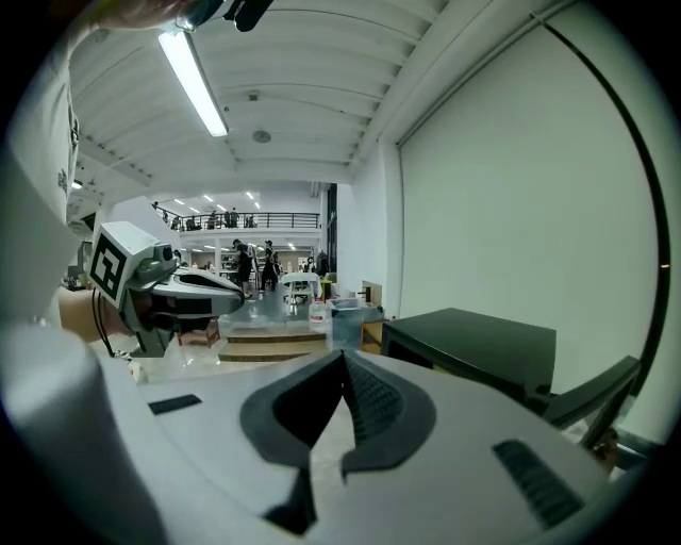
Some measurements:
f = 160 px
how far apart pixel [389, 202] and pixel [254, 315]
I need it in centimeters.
Straight line: 298cm.

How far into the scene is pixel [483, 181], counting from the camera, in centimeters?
Estimated at 72cm.

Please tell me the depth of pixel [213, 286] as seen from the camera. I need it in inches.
Maybe 7in.

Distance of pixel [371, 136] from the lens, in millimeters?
Close to 1598mm.

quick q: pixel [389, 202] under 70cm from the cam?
no

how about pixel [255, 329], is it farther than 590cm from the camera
no

